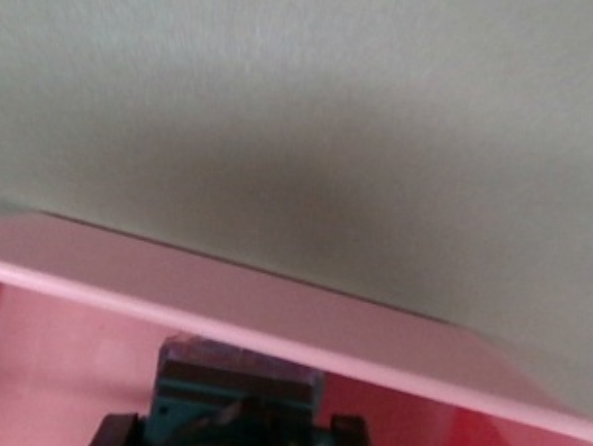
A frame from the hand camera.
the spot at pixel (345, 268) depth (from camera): 20.1cm
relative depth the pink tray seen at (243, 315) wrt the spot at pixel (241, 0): -4.5cm
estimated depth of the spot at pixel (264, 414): 15.2cm
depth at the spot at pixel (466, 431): 19.8cm
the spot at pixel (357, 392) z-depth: 20.5cm
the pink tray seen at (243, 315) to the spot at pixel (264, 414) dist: 2.3cm
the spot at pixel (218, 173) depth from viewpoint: 19.6cm
